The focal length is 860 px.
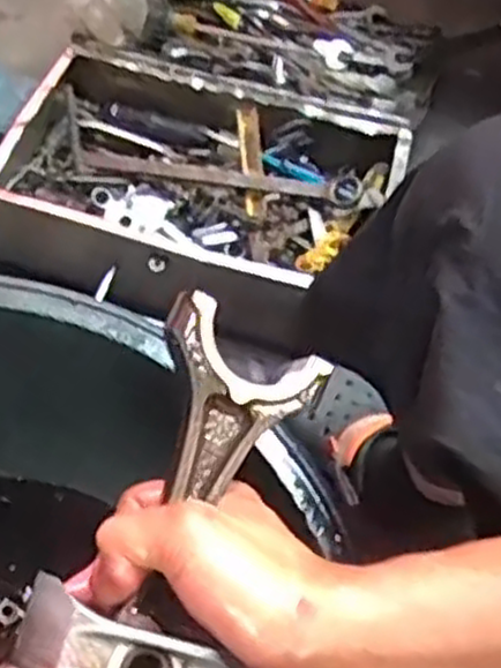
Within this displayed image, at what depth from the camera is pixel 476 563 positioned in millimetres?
319

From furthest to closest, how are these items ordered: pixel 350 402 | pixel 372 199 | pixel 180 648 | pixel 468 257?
pixel 372 199 → pixel 350 402 → pixel 468 257 → pixel 180 648

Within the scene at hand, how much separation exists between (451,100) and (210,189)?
0.343 metres

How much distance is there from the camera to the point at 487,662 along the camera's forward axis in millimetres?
309

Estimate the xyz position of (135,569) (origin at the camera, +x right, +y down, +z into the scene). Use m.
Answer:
(-0.044, 0.091, 0.324)

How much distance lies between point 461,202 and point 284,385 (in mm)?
104

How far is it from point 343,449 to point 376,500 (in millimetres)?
51

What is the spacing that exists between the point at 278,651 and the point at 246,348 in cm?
58.4

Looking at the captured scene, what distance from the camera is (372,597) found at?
315 mm

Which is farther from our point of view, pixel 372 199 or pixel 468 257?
pixel 372 199

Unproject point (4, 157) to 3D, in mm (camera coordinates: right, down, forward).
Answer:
(-252, -180, 873)

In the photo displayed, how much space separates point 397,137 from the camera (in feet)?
3.048

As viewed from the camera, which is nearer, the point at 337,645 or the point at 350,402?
the point at 337,645

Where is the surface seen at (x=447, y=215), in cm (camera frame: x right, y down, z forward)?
(8.0, -4.8, 36.2)

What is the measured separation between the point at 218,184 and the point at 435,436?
0.599 metres

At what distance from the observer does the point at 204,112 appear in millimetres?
978

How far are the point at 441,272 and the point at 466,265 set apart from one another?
1.0 centimetres

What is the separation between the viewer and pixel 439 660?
31.0 centimetres

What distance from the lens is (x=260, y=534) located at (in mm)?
331

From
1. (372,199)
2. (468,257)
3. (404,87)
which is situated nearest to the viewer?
(468,257)

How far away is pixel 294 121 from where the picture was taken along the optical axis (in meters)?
0.948

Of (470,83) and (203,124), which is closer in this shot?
(203,124)

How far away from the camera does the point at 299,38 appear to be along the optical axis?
1017 millimetres
